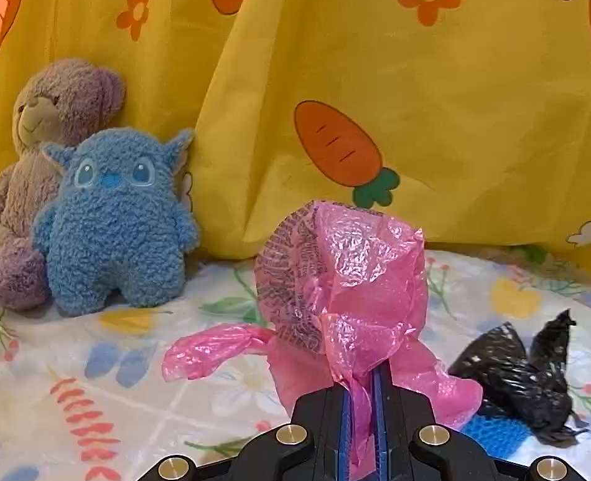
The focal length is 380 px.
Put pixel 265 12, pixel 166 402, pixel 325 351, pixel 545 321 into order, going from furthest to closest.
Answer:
pixel 545 321, pixel 265 12, pixel 166 402, pixel 325 351

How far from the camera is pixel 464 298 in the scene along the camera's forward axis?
0.398 meters

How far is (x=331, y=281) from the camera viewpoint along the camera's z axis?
110mm

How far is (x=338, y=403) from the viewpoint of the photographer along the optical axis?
0.280 ft

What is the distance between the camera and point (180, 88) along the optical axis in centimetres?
42.8

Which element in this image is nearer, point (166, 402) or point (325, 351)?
point (325, 351)

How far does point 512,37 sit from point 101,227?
18.57 inches

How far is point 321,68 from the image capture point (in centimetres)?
42.6

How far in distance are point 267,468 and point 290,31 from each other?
41.2cm

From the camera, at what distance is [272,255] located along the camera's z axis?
0.131 meters

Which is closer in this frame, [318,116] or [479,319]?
[479,319]

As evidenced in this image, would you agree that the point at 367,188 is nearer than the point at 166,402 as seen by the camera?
No

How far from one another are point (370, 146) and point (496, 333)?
0.929 feet

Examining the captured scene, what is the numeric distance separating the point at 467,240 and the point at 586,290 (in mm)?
197

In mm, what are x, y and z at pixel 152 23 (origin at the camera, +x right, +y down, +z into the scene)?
(-189, -268, 394)

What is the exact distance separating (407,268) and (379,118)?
1.229 ft

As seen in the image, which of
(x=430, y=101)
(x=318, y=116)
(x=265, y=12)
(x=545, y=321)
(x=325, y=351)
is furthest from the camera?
(x=318, y=116)

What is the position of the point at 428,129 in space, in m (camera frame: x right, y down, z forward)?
(0.152, -0.133, 0.414)

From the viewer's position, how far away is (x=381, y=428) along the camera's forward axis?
7.6 centimetres

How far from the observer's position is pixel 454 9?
34.3 cm

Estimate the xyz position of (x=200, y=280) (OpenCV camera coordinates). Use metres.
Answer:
(-0.113, 0.045, 0.437)

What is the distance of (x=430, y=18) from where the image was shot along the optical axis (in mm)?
369

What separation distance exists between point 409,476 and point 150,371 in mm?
294
